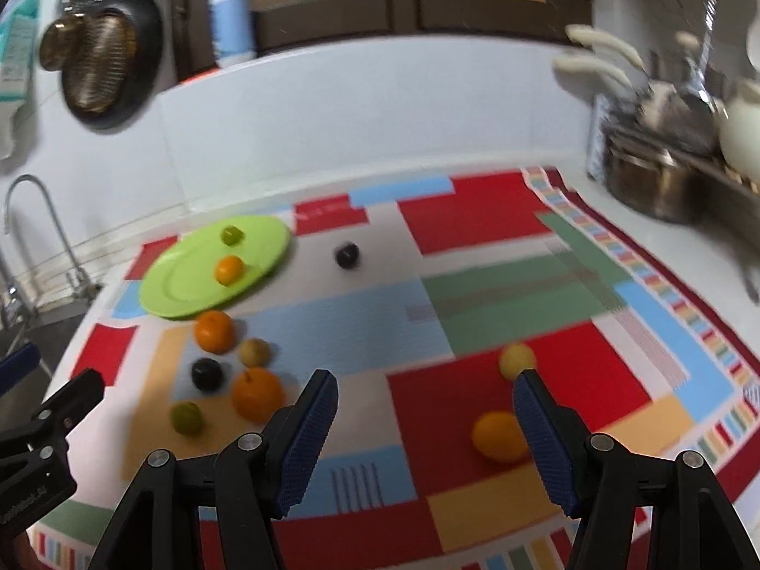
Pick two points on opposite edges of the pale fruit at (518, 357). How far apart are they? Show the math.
Real size ≈ 2.7 cm
Edge pixels: (499, 368), (532, 350)
Apparent size = √((532 − 499)² + (368 − 350)²) = 38 px
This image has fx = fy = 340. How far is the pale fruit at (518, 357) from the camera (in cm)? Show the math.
Depth = focal length × real size ÷ apparent size = 340 × 2.7 ÷ 38 = 24.2 cm
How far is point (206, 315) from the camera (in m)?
0.26
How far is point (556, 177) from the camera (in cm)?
53.2
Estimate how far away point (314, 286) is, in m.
0.34
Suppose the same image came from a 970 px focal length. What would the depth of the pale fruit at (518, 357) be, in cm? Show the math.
Depth = focal length × real size ÷ apparent size = 970 × 2.7 ÷ 38 = 68.9 cm
